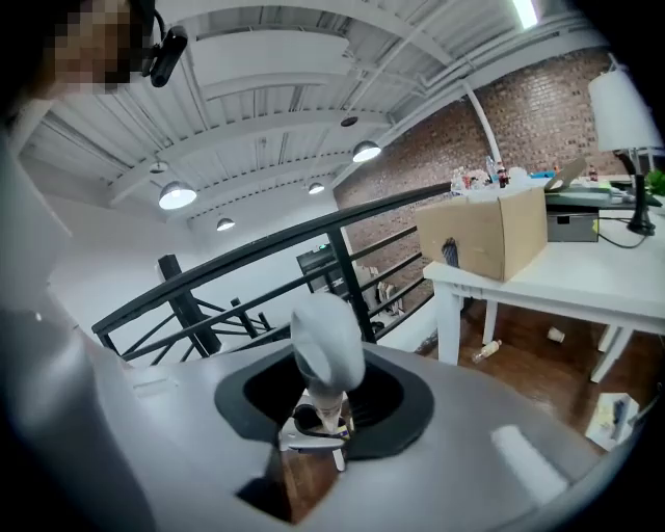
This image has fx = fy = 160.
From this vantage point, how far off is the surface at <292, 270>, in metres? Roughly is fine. 5.8 metres.
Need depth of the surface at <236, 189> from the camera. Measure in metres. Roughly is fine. 3.5 metres.
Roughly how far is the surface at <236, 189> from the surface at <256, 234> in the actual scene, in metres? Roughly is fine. 1.9 metres.
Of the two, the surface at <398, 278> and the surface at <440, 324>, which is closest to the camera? The surface at <440, 324>.
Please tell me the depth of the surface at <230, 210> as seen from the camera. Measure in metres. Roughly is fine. 4.8 metres.
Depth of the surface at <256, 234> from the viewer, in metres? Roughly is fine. 5.2 metres.
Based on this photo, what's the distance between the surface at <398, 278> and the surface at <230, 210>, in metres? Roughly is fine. 6.2 metres.
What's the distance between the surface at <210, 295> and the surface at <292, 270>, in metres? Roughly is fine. 3.0 metres.
